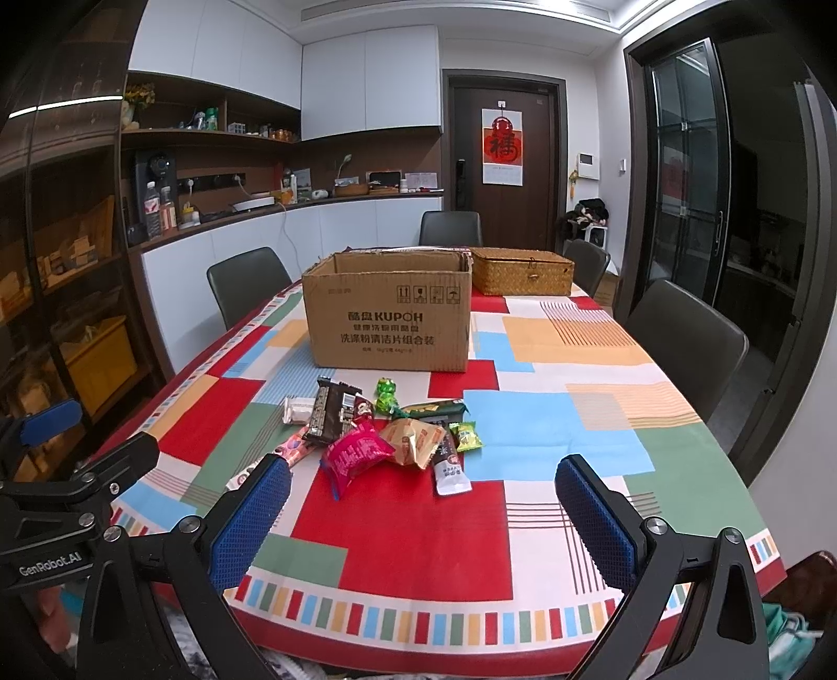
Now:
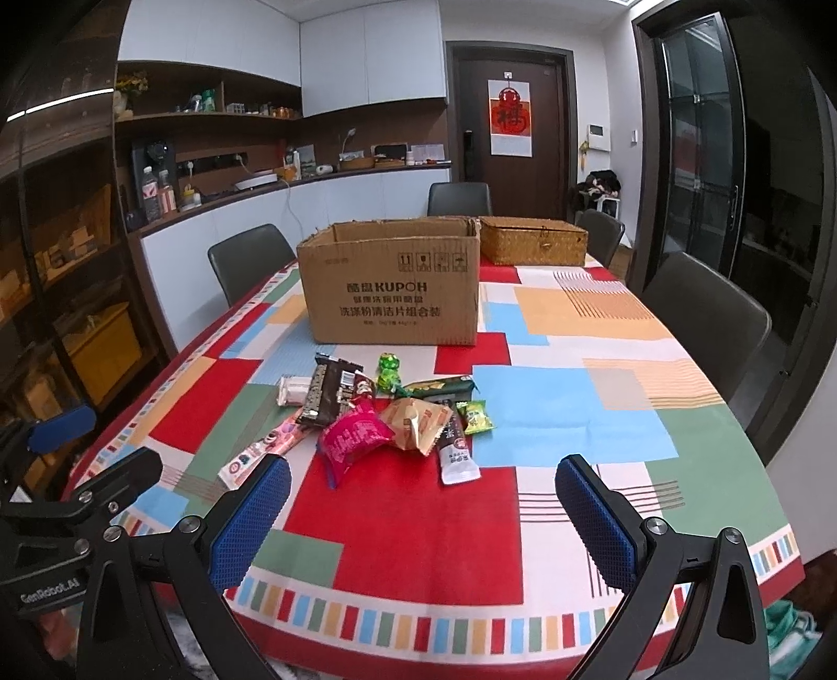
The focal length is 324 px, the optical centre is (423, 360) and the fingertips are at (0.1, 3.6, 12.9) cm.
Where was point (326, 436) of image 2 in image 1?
[330, 452]
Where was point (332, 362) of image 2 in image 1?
[333, 384]
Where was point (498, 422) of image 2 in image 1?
[487, 441]
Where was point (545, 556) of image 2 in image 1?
[532, 558]
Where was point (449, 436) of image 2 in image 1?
[443, 452]
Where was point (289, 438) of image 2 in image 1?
[294, 453]
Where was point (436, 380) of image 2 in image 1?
[430, 402]
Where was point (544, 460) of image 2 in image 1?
[529, 474]
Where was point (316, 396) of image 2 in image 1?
[321, 416]
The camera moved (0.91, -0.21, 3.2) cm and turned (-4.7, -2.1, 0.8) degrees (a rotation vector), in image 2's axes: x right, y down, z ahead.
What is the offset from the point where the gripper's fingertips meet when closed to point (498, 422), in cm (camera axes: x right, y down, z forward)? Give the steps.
In image 1: (487, 441)
Lens distortion: small
Corrected for the turn = (487, 441) rotated by (4.7, 2.1, -0.8) degrees = (499, 413)
Disparity in y = 413 - 422 = -9 px, too small to triangulate
Depth: about 31.3 cm
Right of the camera: about 7.6 cm
Down from the camera: about 6.2 cm
Offset = (right, down, depth) - fingertips = (7.6, 6.2, 31.3) - (0.1, 3.6, 12.9) = (7.5, 2.6, 18.4) cm
Would closing now pinch that exact spot? no
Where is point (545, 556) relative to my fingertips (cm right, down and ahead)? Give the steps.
In image 1: (532, 558)
Lens distortion: large, but it has little effect on this depth
Corrected for the turn = (532, 558) rotated by (4.7, 2.1, -0.8) degrees = (543, 524)
Disparity in y = 524 - 556 = -32 px
Pixels from centre = 524 - 360 = 164 px
Depth = (focal length * move down - pixels from centre * move ahead) / disparity = (324 * (-0.21) - 164 * 3.2) / (-32) = (-68.04 - 524.8) / (-32) = -592.84 / (-32) = 18.5 cm
Right of the camera: about 8.6 cm
Down from the camera: about 13.8 cm
Offset = (right, down, depth) - fingertips = (8.6, 13.8, 18.5) - (0.1, 3.6, 12.9) = (8.5, 10.2, 5.6) cm
Would closing now pinch that exact spot? no
